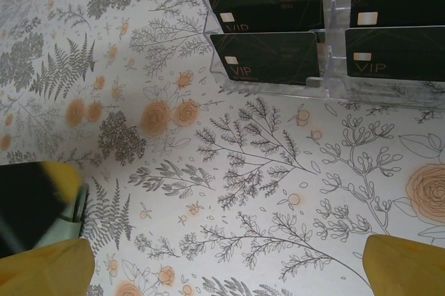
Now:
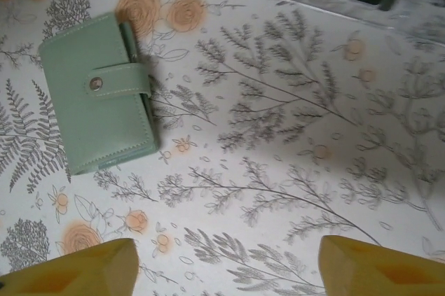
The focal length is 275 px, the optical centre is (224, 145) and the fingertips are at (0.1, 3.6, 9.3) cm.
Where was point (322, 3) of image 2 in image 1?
[274, 90]
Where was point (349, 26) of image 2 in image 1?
[296, 102]
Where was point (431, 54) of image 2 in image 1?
[359, 111]
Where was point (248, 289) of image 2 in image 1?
out of view
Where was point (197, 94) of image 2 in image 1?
[199, 168]
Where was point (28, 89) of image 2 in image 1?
[89, 183]
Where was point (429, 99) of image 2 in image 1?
[366, 144]
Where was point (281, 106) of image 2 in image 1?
[259, 168]
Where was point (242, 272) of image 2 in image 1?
out of view
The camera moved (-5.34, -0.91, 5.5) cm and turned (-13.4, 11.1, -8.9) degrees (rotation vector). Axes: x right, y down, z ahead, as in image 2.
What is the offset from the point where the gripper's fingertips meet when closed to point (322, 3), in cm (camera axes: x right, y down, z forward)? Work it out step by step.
In image 1: (274, 90)
Lens distortion: small
With the camera's turn undone = (274, 90) rotated by (13.4, -11.1, 8.9) degrees = (235, 25)
Shift in x = 235 - 322 = -87 px
Pixels from centre = 235 - 224 = 11 px
Depth = (focal length * move right - pixels from centre * move ahead) / shift = (275 * (-5.34) - 11 * 5.5) / (-87) = (-1468.5 - 60.5) / (-87) = -1529 / (-87) = 17.6 cm
Right of the camera = (x - centre x) * depth / focal length = (322 - 224) * 17.6 / 275 = 6.3 cm
Down from the camera = (y - centre y) * depth / focal length = (3 - 145) * 17.6 / 275 = -9.1 cm
From the fingertips = (right, down, depth) - fingertips = (6.3, -9.1, 17.6) - (0.1, 3.6, 9.3) = (6.2, -12.7, 8.3) cm
Between the fingers? no
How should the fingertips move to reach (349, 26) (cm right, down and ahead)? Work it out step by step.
In image 1: (296, 102)
Lens distortion: small
With the camera's turn undone = (296, 102) rotated by (13.4, -11.1, 8.9) degrees = (255, 43)
Shift in x = 255 - 349 = -94 px
Pixels from centre = 255 - 224 = 31 px
Depth = (focal length * move right - pixels from centre * move ahead) / shift = (275 * (-5.34) - 31 * 5.5) / (-94) = (-1468.5 - 170.5) / (-94) = -1639 / (-94) = 17.4 cm
Right of the camera = (x - centre x) * depth / focal length = (349 - 224) * 17.4 / 275 = 7.9 cm
Down from the camera = (y - centre y) * depth / focal length = (26 - 145) * 17.4 / 275 = -7.5 cm
From the fingertips = (right, down, depth) - fingertips = (7.9, -7.5, 17.4) - (0.1, 3.6, 9.3) = (7.8, -11.1, 8.1) cm
Between the fingers? no
